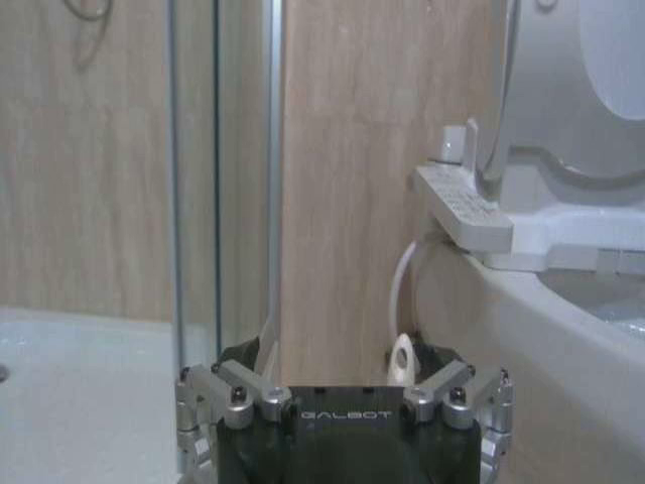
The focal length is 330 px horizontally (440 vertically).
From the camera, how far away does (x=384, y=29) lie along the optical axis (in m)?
0.82

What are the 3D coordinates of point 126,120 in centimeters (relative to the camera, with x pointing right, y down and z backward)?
(-53.3, -25.5, -87.1)

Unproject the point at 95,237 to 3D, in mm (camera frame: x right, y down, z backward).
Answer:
(-643, -22, -908)

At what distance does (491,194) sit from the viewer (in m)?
0.56

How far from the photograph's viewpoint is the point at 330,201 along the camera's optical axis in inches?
34.70

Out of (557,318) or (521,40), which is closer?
(557,318)

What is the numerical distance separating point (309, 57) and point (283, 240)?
0.37 m

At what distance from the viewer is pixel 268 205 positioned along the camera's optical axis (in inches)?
34.03

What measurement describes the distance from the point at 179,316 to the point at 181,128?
0.20 meters

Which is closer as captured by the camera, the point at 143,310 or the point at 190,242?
the point at 190,242

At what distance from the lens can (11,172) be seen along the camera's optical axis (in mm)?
896

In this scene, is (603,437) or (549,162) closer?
(603,437)

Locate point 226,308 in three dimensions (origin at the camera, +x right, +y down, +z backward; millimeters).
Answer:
(-162, 74, -532)

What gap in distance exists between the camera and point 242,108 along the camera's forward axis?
0.64m

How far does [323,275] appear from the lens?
89.6cm

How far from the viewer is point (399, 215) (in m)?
0.88

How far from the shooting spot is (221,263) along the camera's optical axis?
531 mm

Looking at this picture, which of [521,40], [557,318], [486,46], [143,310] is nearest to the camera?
[557,318]

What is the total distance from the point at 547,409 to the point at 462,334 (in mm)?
171

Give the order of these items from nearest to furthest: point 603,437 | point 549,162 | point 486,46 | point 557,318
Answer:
point 603,437
point 557,318
point 549,162
point 486,46

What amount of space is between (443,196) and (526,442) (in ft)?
0.89

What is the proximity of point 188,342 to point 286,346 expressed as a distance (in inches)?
17.81

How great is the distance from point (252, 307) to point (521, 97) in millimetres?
672
